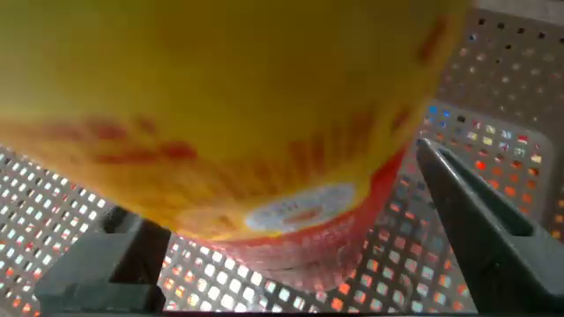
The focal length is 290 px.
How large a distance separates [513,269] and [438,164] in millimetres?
44

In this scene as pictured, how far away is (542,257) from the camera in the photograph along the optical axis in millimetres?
74

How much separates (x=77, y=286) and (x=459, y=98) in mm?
270

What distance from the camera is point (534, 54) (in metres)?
0.20

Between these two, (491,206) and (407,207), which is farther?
(407,207)

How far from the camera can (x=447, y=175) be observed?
104 mm

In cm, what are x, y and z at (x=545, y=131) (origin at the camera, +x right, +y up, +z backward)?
(19.4, 2.5, -21.2)

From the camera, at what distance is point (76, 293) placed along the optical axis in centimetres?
6.5

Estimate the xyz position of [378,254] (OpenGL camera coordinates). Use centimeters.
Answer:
(6.9, -6.4, -20.7)

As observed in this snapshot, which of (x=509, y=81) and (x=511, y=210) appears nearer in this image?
(x=511, y=210)

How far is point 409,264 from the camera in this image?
0.20m

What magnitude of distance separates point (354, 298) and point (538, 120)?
0.19m

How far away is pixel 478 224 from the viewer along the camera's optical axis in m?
0.09

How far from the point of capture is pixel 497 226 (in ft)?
0.27

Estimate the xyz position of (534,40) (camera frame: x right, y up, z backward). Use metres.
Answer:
(0.168, 0.083, -0.191)

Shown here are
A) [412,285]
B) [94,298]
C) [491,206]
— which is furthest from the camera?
[412,285]

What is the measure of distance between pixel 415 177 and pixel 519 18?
0.12 metres

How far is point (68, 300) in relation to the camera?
64mm

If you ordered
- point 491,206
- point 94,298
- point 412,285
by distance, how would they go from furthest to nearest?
point 412,285 → point 491,206 → point 94,298

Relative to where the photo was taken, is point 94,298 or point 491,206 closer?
point 94,298

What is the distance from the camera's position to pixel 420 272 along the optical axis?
20.0cm

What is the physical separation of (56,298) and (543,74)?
284 millimetres

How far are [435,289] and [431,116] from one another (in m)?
0.13
